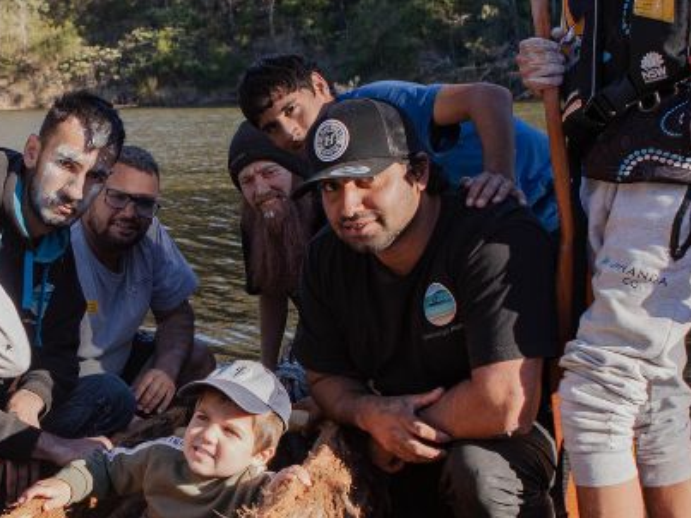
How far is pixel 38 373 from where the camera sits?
12.9 feet

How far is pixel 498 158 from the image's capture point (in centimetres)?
367

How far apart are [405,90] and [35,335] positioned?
5.30 ft

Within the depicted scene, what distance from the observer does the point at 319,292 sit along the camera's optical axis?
11.1 feet

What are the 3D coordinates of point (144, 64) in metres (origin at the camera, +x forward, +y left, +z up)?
(46.85, 8.53, 8.29)

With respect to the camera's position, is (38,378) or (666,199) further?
(38,378)

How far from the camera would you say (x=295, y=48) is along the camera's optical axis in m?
46.5

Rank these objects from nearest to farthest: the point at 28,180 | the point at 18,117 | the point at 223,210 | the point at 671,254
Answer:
the point at 671,254, the point at 28,180, the point at 223,210, the point at 18,117

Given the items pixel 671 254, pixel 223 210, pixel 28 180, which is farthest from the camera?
pixel 223 210

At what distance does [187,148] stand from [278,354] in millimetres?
20633

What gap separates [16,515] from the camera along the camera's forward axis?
2773mm

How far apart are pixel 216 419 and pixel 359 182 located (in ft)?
2.40

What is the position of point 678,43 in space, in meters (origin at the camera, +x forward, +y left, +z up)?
(2.78, -0.75, 0.50)

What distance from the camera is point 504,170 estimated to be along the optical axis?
364cm

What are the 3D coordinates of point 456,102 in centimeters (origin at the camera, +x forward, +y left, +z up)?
(377, -35, 51)

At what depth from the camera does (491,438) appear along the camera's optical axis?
3.14 m

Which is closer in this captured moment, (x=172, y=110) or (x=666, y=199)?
(x=666, y=199)

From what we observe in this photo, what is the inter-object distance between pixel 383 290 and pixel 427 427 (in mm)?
411

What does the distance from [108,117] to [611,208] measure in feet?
5.93

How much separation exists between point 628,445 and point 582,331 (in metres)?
0.29

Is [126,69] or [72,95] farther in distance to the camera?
[126,69]

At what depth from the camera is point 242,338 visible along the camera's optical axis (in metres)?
8.65

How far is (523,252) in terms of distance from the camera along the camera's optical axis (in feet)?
10.2
